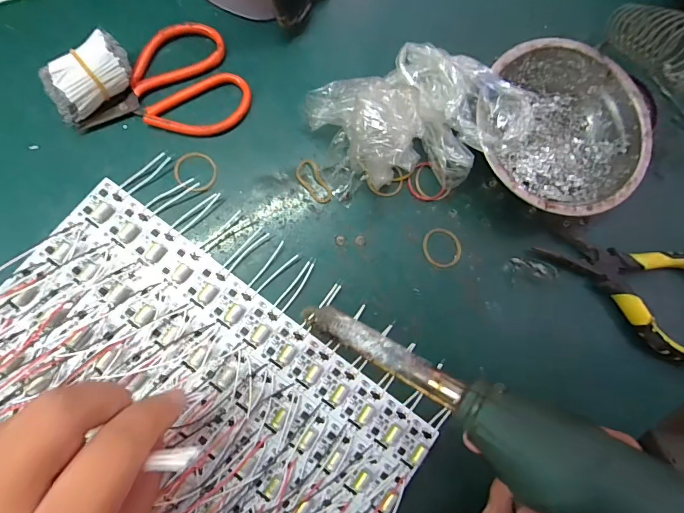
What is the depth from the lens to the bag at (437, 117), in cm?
25.5
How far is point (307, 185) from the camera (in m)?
0.27
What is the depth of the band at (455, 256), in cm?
27.8
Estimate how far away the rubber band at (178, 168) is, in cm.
26.6
